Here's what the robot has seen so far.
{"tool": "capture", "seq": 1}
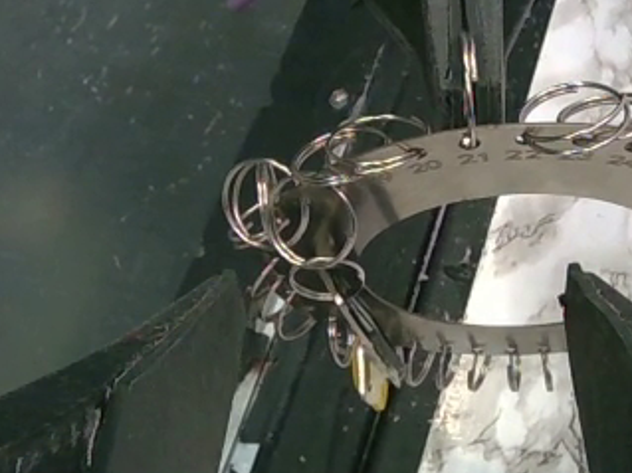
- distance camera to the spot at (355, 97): 45.6 centimetres
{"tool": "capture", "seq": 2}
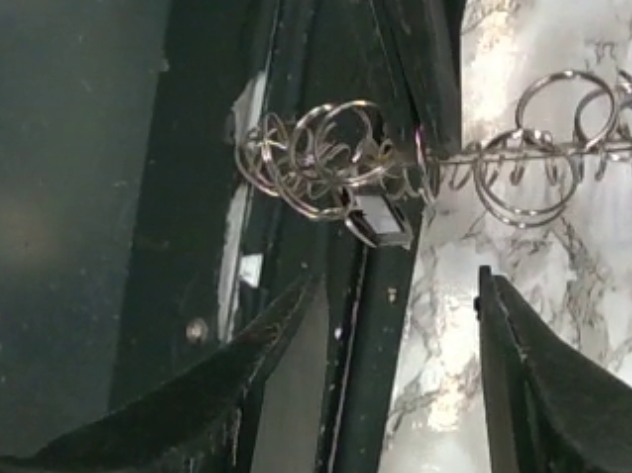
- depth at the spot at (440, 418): 35.8 centimetres
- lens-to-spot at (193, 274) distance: 40.9 centimetres
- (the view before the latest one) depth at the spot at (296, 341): 40.4 centimetres
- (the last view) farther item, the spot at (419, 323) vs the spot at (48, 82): The spot at (48, 82)
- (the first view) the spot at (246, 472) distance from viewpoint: 38.4 centimetres
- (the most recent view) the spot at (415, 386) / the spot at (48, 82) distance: 26.1 centimetres
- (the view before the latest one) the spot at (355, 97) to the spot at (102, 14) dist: 20.9 centimetres
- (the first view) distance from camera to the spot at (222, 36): 51.1 centimetres
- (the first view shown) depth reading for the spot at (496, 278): 38.5 centimetres
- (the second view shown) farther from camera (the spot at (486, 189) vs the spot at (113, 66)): The spot at (113, 66)
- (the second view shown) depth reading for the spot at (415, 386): 36.3 centimetres
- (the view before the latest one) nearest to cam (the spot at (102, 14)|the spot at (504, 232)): The spot at (504, 232)
